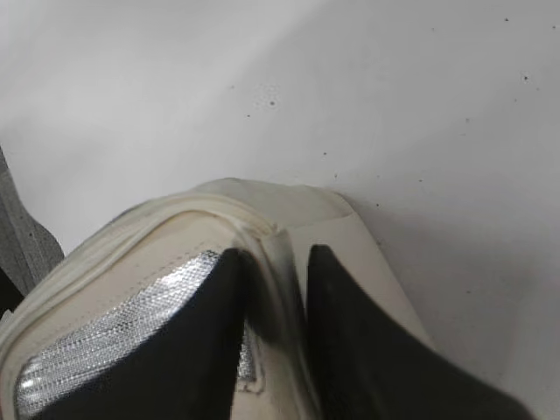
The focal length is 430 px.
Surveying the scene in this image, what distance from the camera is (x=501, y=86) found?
0.609ft

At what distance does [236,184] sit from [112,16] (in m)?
0.152

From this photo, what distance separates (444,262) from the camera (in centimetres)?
19.7

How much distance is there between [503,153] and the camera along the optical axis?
186 mm

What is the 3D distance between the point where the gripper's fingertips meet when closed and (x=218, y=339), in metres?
0.045

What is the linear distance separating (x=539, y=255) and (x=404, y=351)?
0.139 metres

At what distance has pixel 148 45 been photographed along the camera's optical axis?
27.4cm

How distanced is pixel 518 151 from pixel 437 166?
0.033 metres

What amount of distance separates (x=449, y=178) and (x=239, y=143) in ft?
0.373

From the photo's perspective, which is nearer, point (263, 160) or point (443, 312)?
point (443, 312)

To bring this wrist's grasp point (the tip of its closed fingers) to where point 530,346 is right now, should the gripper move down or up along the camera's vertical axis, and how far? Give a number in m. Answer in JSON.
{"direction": "down", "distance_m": 0.039}

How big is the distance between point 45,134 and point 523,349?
12.92 inches

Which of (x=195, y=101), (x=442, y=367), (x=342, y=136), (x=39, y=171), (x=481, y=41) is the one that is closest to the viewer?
(x=442, y=367)

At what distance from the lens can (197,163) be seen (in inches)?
10.16

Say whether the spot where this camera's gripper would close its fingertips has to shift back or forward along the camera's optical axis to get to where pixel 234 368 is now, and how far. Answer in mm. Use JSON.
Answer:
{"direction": "back", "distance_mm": 28}

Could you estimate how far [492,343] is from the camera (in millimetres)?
189

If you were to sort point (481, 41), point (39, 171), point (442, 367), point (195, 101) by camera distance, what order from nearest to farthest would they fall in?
1. point (442, 367)
2. point (481, 41)
3. point (195, 101)
4. point (39, 171)

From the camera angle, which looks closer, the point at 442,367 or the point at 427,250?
the point at 442,367

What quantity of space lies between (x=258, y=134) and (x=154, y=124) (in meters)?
0.076

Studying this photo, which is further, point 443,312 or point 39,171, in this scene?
point 39,171

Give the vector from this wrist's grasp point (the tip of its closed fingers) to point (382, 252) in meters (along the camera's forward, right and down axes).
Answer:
(0.088, 0.050, 0.003)

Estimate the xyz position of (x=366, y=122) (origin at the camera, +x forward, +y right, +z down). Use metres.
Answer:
(0.212, 0.042, -0.036)

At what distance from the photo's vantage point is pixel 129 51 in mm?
281

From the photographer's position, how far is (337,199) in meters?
0.211

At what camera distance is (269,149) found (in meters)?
0.236

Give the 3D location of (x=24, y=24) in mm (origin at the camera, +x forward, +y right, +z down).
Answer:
(328, -195, -129)

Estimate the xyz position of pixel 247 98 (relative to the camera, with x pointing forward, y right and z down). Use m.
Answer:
(0.242, -0.020, -0.054)
